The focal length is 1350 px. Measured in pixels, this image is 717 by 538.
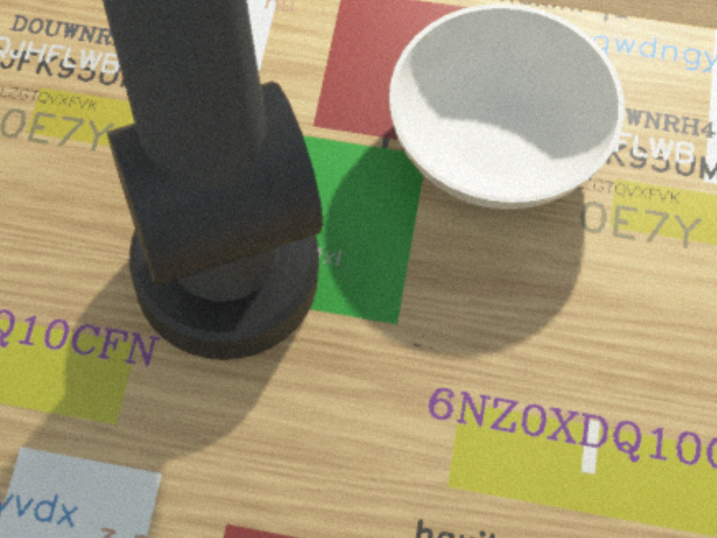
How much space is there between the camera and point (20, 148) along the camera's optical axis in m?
0.814

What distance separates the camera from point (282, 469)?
0.734 m

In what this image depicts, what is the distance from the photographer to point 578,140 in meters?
0.814

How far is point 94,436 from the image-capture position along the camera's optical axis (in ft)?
2.420

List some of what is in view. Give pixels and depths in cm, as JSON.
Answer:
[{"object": "bowl", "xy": [505, 106], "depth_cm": 83.3}]

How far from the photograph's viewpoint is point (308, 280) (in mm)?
746

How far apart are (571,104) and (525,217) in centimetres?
7.8

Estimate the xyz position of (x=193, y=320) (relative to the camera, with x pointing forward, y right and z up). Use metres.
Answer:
(0.732, -0.090, -0.028)

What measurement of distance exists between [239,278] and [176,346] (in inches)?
2.68

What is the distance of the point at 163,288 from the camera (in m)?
0.739

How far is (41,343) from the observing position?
2.495 ft

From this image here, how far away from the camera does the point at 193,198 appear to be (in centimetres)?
63.8

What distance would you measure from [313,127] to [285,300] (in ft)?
0.450

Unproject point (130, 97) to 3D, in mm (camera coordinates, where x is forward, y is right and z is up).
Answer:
(616, -105, 79)
